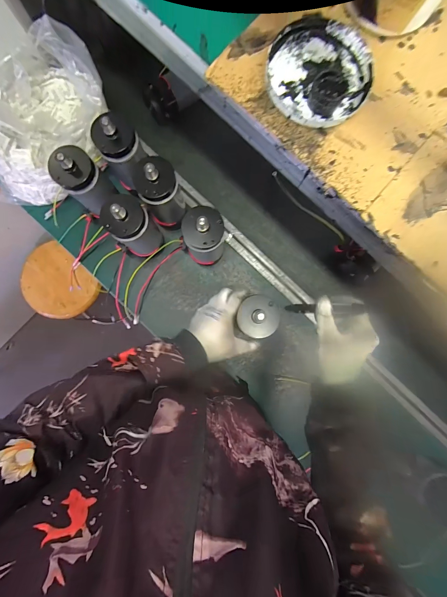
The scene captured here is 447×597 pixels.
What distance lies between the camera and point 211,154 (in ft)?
2.63

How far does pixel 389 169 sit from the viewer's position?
1.055 ft

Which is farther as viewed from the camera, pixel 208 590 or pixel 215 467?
pixel 215 467

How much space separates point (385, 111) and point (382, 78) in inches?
1.73

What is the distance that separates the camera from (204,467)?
25.1 cm

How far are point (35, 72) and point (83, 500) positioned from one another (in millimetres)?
834

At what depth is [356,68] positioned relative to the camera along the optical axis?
0.33 m

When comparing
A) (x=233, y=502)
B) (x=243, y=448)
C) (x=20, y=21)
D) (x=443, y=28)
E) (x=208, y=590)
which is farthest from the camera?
(x=20, y=21)

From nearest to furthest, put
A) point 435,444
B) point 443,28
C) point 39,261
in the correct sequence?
point 443,28 → point 435,444 → point 39,261

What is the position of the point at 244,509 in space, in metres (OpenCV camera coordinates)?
(0.017, 0.178, 0.236)

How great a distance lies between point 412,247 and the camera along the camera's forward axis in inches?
12.65

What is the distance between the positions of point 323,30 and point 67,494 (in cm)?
54.1

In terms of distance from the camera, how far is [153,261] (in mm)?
709

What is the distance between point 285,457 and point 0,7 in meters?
0.92

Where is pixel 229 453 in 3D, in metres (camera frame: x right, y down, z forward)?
(0.006, 0.159, 0.287)

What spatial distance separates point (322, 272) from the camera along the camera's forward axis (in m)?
0.72

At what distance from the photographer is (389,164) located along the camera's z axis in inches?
12.66

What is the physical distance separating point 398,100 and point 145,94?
60.0 cm

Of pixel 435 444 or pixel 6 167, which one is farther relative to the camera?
pixel 435 444

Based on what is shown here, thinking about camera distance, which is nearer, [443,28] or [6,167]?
[443,28]

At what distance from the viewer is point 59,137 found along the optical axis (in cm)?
59.9

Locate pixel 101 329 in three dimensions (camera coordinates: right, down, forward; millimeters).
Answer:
(-671, 172, 1536)

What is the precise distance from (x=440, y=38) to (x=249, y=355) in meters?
0.63
